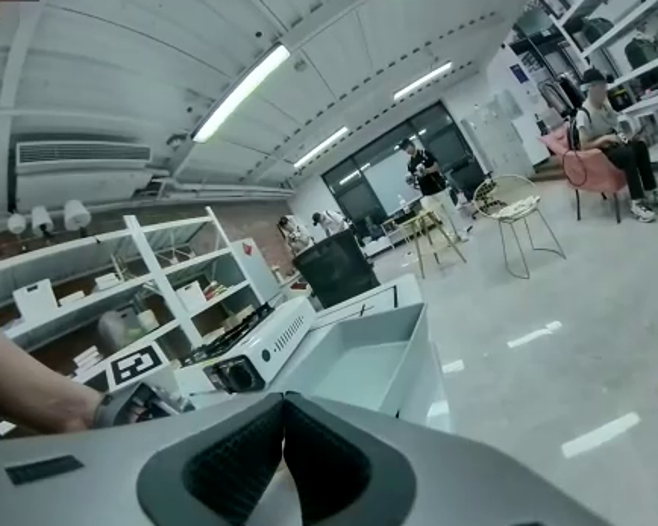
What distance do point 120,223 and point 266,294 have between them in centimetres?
189.3

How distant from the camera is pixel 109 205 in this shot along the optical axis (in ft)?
5.611

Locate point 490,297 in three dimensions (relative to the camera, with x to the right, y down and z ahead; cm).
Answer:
(127.1, 25.0, 165.6)

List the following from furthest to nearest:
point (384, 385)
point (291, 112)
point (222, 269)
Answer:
point (291, 112) > point (222, 269) > point (384, 385)

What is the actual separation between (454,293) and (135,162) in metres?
3.323

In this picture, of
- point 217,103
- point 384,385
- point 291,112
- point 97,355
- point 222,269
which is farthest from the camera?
point 291,112

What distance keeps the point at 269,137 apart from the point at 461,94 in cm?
387.9

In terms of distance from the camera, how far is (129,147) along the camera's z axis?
59.79 inches

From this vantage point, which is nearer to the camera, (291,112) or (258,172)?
(291,112)

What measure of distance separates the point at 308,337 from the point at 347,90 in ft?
13.449

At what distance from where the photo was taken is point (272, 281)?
2877 millimetres

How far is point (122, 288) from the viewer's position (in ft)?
3.860

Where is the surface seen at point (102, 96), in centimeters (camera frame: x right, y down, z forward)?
(-169.1, -139.1, 105.3)

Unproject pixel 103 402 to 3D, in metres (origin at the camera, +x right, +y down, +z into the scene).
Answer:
(-0.195, 0.124, 0.122)

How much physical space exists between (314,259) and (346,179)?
388.0 cm

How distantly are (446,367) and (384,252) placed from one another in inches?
163.15

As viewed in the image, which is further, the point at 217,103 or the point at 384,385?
the point at 217,103

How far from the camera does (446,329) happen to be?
5.289 feet

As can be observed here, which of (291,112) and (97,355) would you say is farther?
(291,112)

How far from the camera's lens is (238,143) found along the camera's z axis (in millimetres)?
3056

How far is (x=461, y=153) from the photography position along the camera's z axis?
4527 mm

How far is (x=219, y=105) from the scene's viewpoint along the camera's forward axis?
169.1 centimetres

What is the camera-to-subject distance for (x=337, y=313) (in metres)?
0.565
